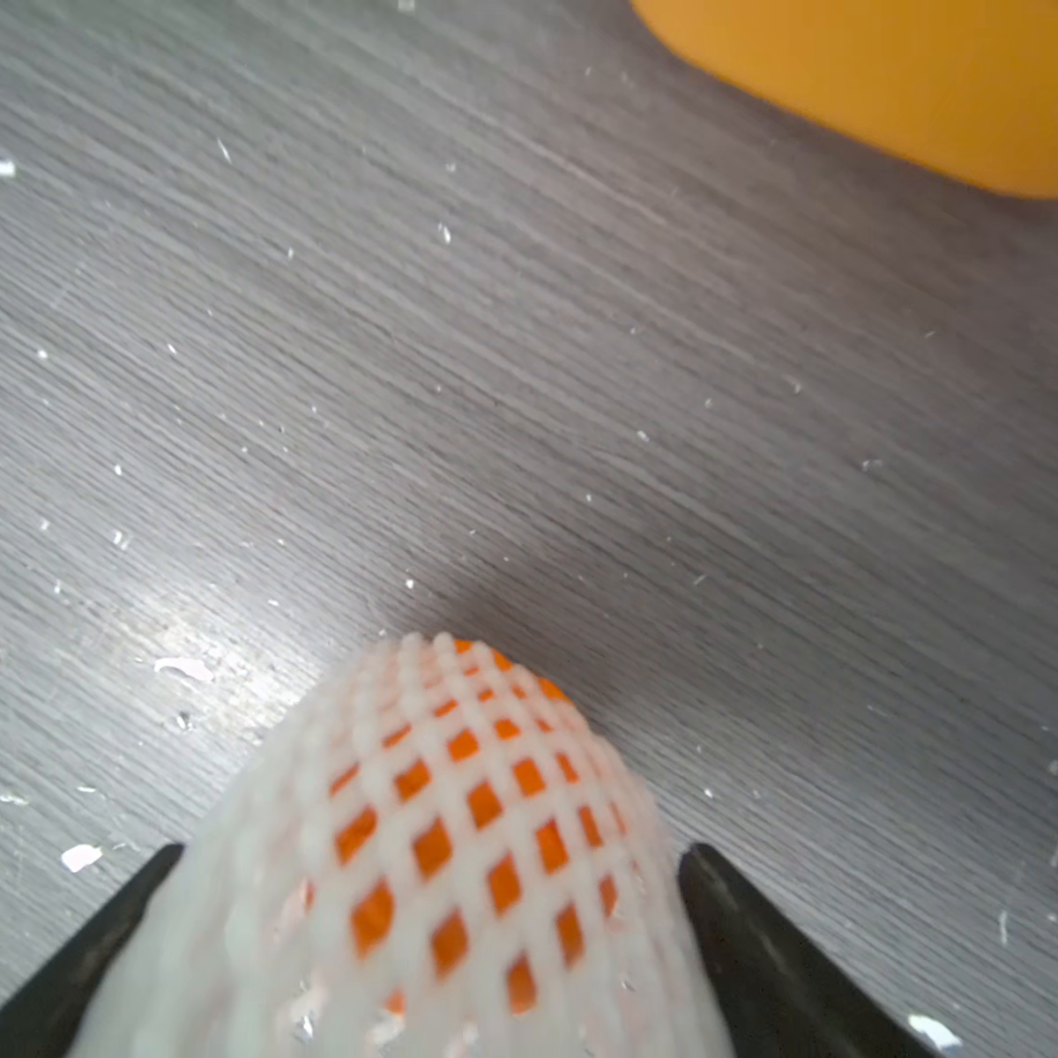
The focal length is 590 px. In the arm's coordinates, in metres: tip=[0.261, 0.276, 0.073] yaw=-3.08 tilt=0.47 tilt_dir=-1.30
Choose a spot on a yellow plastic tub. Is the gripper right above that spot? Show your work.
Yellow plastic tub: at (1038, 97)
Going straight down, the gripper lands at: (473, 743)
Error right in the picture ≈ 0.099 m
Error up in the picture ≈ 0.121 m
Picture right, in the arm's axes = (cos(yaw), sin(yaw)) = (cos(-3.08), sin(-3.08)) = (-0.998, -0.062)
Picture up, in the arm's axes = (-sin(yaw), cos(yaw)) = (0.062, -0.998)
Move = error right × picture right + error up × picture up = 0.099 × (-0.998, -0.062) + 0.121 × (0.062, -0.998) = (-0.091, -0.127) m
New position = tip + move = (0.261, 0.276) + (-0.091, -0.127) = (0.170, 0.149) m
Length of the move = √((-0.091)² + (-0.127)²) = 0.156 m
Lined up (within 0.02 m)? 0.156 ≥ 0.02, so no
